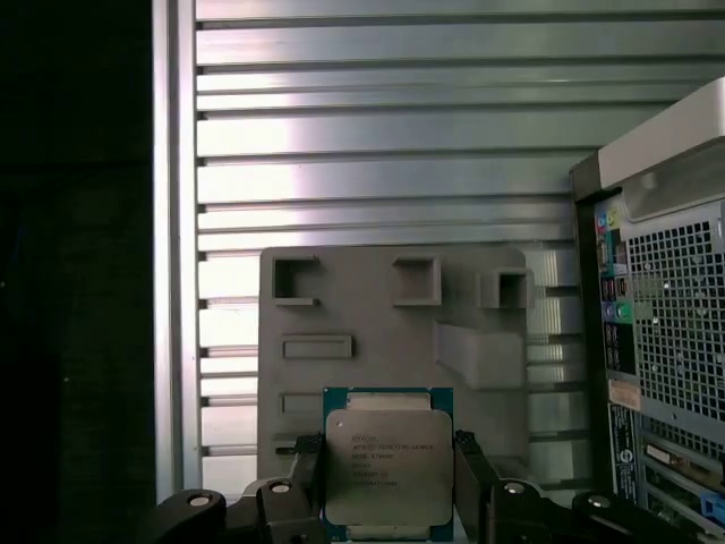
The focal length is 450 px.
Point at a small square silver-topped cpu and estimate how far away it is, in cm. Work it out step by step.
Location: (389, 456)
Edges: (329, 468), (452, 468)
Size in the image = 452 - 329 = 123 px
Real size ≈ 4.1 cm
Depth = focal length · real size / size in the image = 450 · 4.1 / 123 = 15.0 cm
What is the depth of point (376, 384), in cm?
36.3
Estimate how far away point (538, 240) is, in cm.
37.8
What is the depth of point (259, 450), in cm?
35.7
